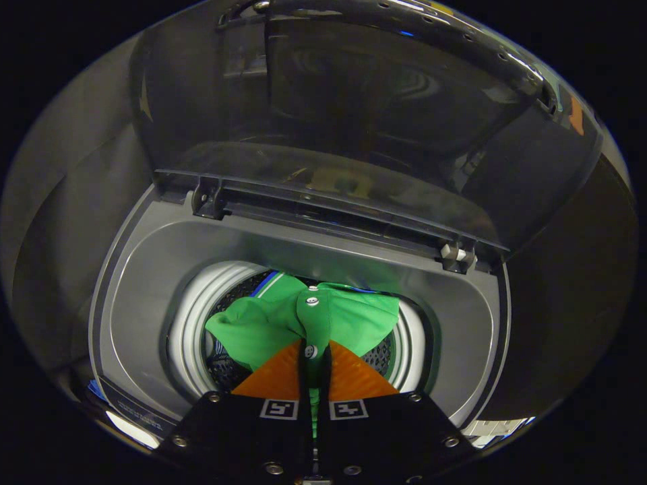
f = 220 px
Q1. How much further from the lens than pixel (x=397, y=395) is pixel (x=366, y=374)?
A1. 1.1 in.

